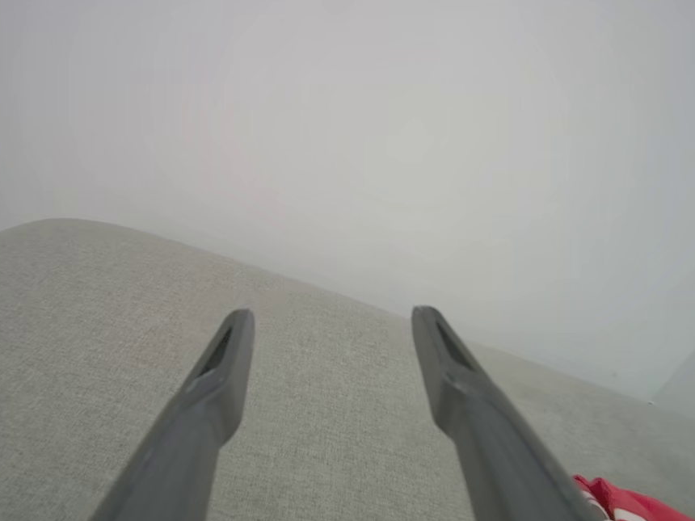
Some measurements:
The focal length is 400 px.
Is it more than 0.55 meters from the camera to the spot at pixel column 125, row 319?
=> Nope
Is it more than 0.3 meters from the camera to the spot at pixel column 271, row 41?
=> Yep
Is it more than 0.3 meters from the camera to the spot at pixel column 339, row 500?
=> Nope
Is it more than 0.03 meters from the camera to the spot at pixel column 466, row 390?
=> Yep
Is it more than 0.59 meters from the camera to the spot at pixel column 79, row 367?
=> Nope
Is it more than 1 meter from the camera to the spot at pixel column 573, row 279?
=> Nope
